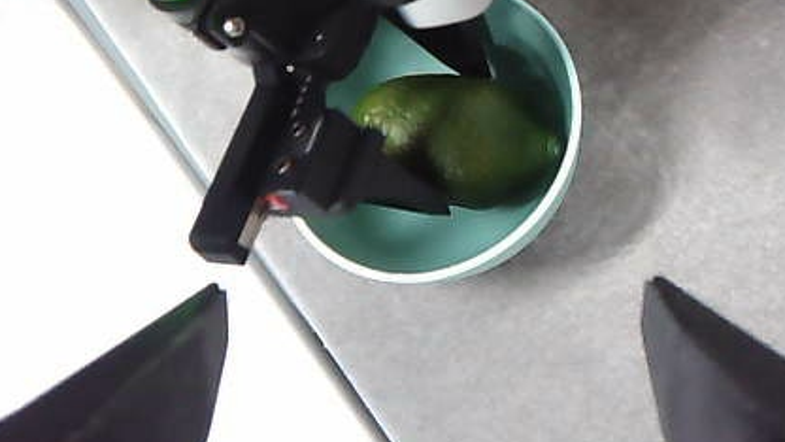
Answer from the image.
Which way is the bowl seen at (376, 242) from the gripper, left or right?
left
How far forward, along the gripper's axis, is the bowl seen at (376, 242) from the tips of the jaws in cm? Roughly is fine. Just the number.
19
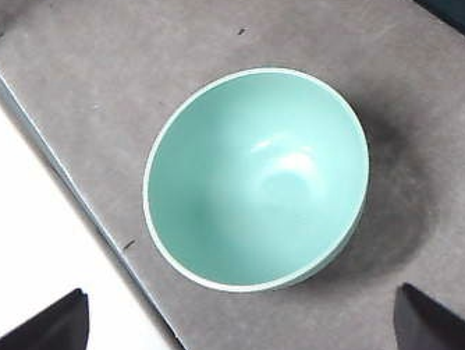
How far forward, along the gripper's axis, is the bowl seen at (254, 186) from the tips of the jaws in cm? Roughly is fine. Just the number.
24
